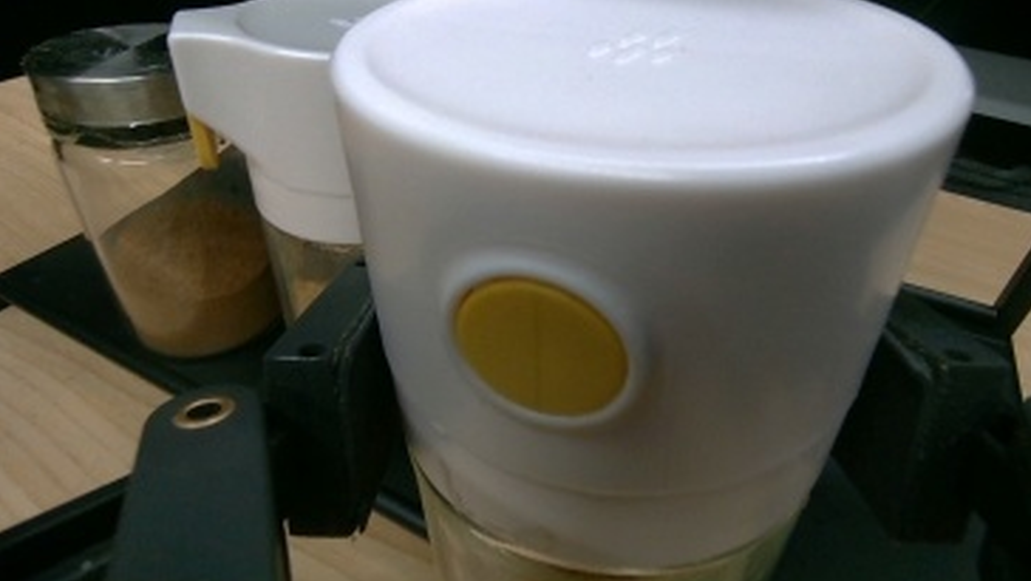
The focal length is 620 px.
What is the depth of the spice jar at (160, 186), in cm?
20.2
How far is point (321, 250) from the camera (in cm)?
15.4
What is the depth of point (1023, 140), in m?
1.714
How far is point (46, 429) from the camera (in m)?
0.210
